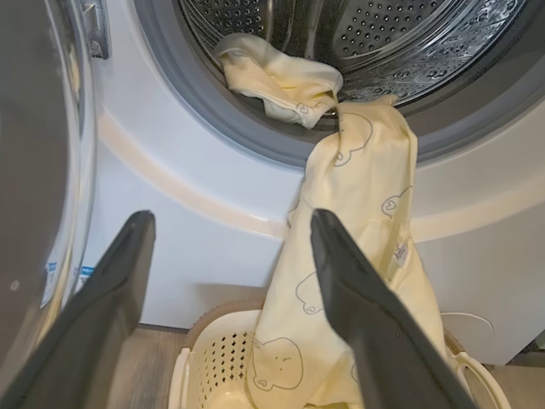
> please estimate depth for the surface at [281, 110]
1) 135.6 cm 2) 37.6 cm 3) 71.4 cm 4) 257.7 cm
2
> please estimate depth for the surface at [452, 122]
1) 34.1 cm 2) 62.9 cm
1
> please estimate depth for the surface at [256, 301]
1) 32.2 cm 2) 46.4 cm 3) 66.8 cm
2
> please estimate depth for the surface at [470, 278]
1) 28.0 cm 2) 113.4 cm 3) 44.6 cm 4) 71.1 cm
3
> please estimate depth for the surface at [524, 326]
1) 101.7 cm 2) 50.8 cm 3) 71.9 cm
2
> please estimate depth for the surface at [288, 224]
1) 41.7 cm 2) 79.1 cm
1
